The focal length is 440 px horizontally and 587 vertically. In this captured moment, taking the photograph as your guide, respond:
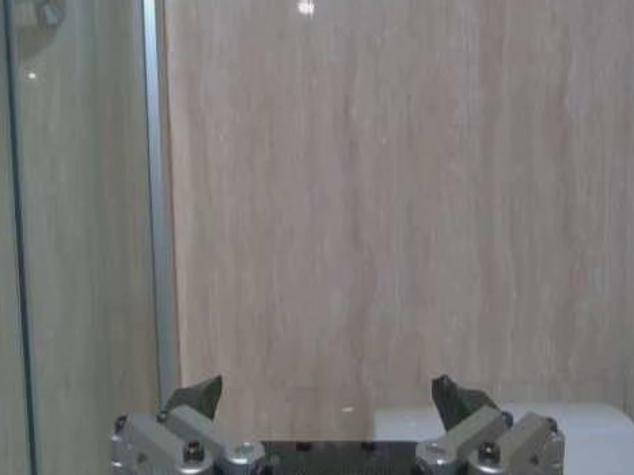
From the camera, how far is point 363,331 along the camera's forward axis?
868 millimetres

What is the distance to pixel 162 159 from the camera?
2.780ft

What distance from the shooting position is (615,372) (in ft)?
2.783

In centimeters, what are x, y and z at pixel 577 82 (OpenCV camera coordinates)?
(49.1, -22.0, 83.9)

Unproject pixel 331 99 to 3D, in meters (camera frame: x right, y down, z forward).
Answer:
(0.028, -0.199, 0.857)

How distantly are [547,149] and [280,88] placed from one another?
52.0 centimetres

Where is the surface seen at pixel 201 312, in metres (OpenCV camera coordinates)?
(-0.233, 0.114, 0.882)

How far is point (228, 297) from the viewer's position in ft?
2.880

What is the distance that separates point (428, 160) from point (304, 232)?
260 mm

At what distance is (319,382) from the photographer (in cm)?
87.3

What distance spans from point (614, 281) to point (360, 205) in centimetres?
49.9

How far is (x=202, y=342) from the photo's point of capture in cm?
88.3

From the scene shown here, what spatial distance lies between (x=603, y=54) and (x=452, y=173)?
32.3cm

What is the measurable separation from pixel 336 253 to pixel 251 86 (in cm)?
29.5

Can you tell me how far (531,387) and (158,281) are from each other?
74.5 cm

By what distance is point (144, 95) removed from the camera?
2.763 ft

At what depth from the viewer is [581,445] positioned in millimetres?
627

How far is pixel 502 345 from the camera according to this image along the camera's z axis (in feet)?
2.818
